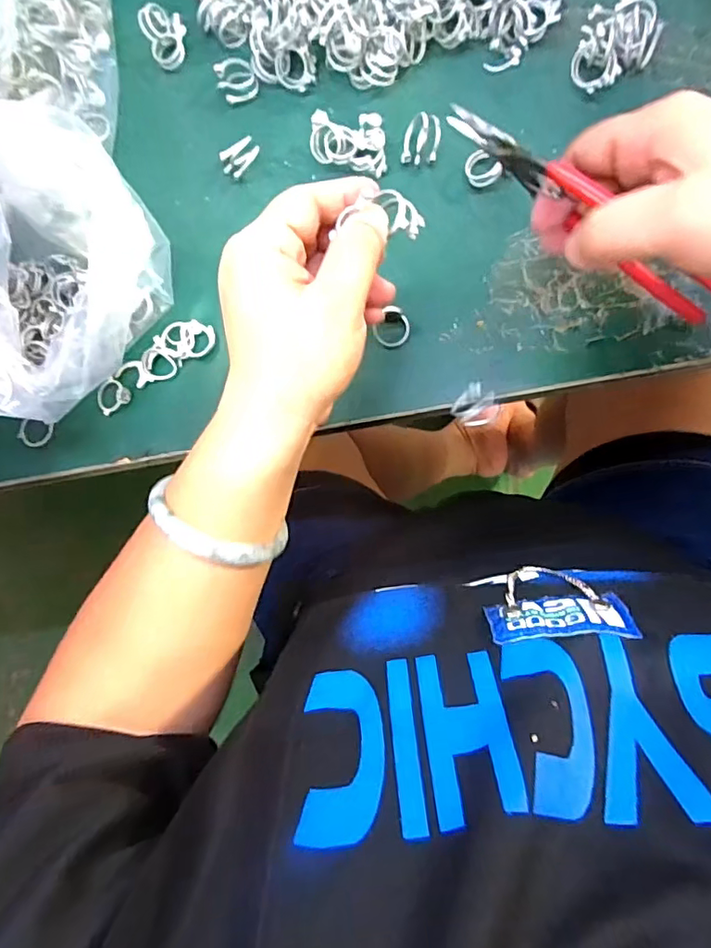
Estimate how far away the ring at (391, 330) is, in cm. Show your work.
Endpoints: (392, 305), (392, 350)
Actual size ≈ 2.7 cm
Apparent size = 350 − 305 = 45 px
Focal length ≈ 540 px
Distance from the camera = focal length × actual size / apparent size = 540 × 2.7 / 45 = 32.4 cm
